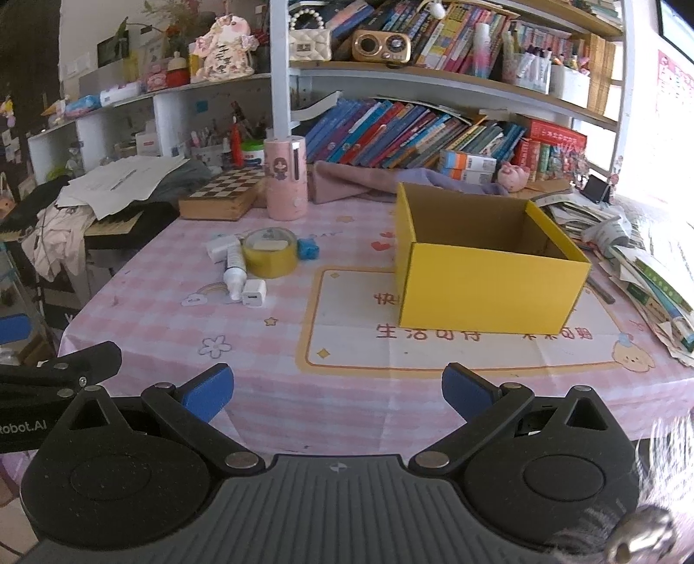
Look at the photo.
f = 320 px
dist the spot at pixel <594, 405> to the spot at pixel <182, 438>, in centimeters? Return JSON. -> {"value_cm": 10.6}
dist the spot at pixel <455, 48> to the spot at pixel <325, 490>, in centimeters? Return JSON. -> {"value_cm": 92.0}
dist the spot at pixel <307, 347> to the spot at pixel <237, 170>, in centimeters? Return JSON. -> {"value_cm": 63.6}
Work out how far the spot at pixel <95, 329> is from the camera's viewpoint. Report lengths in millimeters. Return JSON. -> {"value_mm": 372}
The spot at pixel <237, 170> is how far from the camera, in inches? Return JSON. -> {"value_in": 32.0}
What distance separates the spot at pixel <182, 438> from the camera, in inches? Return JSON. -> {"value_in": 2.4}
